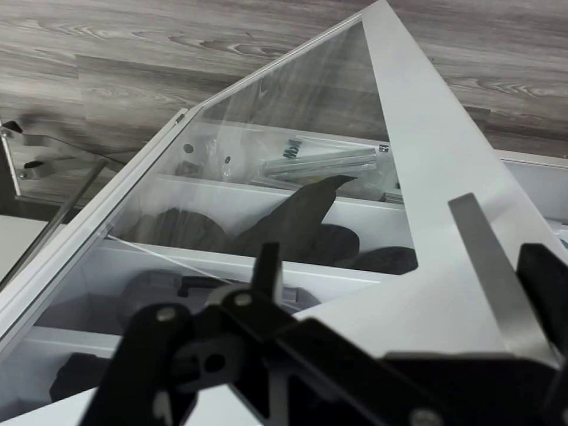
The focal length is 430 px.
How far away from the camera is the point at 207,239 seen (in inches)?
36.94

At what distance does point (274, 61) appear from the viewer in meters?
1.192

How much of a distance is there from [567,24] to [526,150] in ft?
1.212

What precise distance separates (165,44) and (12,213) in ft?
2.950

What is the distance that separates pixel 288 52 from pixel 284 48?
0.107 feet

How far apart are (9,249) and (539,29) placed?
5.575 feet

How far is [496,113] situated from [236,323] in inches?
53.97

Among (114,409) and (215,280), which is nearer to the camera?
(114,409)

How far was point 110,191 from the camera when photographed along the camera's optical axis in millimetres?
852

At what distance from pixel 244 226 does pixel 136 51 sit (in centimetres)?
68.5

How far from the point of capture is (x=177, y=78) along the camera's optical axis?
1333 millimetres

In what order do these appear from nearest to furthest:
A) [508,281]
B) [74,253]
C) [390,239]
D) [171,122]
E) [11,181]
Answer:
[508,281] < [74,253] < [390,239] < [171,122] < [11,181]

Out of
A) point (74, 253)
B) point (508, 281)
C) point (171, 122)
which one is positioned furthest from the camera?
point (171, 122)

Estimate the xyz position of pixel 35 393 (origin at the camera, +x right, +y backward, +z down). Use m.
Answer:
(-0.342, -0.630, 0.250)

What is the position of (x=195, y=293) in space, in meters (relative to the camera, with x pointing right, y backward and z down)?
(-0.145, -0.734, 0.134)

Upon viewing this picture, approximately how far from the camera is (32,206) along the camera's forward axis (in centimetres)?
164.6

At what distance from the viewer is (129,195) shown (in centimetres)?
84.6

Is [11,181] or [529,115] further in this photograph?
[11,181]

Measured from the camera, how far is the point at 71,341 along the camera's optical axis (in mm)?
608

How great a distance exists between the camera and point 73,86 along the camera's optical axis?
1391 mm

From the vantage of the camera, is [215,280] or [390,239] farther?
[390,239]

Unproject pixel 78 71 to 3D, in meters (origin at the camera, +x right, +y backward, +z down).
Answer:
(-0.614, -1.361, -0.426)

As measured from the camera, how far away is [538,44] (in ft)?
3.786
